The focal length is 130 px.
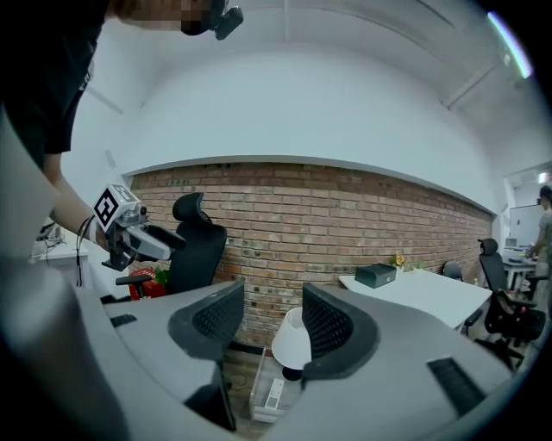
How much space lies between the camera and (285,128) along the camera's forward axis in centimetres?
68.0

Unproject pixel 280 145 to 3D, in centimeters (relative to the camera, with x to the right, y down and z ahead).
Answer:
(3.3, -42.3, 68.0)

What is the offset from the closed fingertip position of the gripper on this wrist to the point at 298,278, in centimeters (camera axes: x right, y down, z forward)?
(15.8, 32.1, 67.1)

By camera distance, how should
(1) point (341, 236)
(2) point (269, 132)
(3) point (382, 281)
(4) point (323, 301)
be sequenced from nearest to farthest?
(4) point (323, 301)
(3) point (382, 281)
(2) point (269, 132)
(1) point (341, 236)

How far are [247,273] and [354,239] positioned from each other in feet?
2.36

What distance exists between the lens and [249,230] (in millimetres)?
820

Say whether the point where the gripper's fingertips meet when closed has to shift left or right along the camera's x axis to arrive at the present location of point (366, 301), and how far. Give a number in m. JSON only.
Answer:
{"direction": "right", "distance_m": 0.055}

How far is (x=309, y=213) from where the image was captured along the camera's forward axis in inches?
31.22

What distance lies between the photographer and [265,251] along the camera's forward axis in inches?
31.66

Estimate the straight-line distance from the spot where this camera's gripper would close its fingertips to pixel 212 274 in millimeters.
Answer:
614

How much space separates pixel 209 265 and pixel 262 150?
0.69 meters

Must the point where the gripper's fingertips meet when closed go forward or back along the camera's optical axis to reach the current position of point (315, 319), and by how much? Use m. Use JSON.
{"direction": "back", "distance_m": 0.032}

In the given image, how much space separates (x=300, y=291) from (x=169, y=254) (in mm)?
795

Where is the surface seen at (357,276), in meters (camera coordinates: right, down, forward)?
(0.475, 0.330, 0.643)

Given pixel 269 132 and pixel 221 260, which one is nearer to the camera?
pixel 269 132

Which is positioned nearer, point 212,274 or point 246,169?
point 212,274

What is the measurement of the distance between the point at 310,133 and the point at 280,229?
0.61 meters

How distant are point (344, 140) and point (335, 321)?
2.881 feet

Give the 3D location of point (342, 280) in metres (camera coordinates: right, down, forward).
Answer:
(0.397, 0.356, 0.673)

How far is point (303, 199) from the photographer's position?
0.80m

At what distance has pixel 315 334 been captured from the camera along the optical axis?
0.234ft

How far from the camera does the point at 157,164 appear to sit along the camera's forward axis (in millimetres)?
761

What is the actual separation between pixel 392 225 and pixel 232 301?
3.527ft

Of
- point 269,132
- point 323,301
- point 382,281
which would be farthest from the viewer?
point 269,132

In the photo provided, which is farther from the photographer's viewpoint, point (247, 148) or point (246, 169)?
point (246, 169)

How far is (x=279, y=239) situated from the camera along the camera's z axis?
2.627 ft

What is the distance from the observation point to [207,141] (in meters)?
0.72
